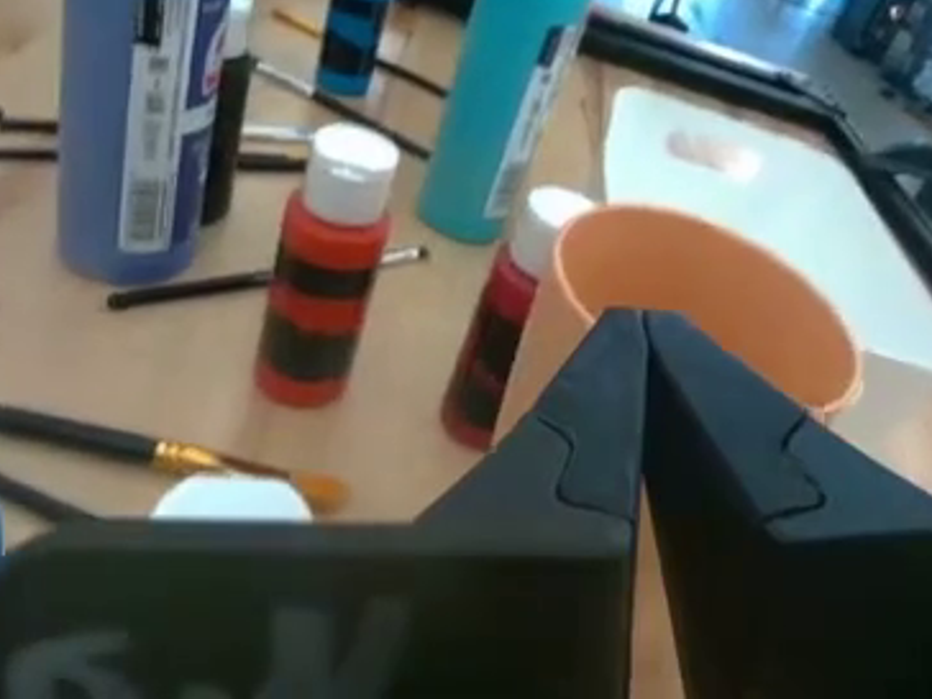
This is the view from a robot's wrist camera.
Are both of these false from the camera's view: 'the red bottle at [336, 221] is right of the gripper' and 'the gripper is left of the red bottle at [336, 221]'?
yes
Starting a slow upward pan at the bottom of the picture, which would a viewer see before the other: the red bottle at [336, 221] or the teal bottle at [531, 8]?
the red bottle
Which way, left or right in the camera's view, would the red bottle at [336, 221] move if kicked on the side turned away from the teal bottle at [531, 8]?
right
